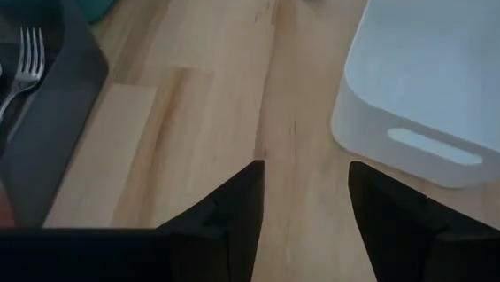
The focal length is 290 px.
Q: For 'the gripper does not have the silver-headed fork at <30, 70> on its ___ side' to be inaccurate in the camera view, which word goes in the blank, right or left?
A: Left.
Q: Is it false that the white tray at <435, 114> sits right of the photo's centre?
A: No.
